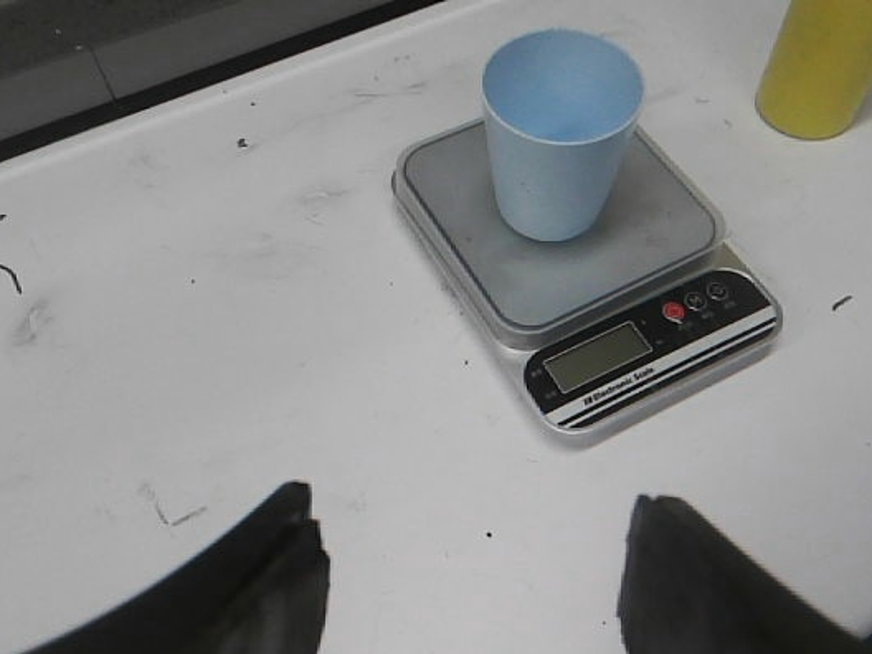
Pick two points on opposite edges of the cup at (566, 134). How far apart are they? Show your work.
Actual size ≈ 6.5 cm
Endpoints: (486, 134), (630, 134)
Size in the image = 630 − 486 = 144 px
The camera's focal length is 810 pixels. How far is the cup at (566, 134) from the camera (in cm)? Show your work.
Distance = focal length × actual size / size in the image = 810 × 6.5 / 144 = 36.6 cm
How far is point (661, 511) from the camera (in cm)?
11.0
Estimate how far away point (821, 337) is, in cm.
44.4
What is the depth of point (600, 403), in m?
0.397
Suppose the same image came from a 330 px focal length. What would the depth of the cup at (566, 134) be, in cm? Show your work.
Distance = focal length × actual size / size in the image = 330 × 6.5 / 144 = 14.9 cm
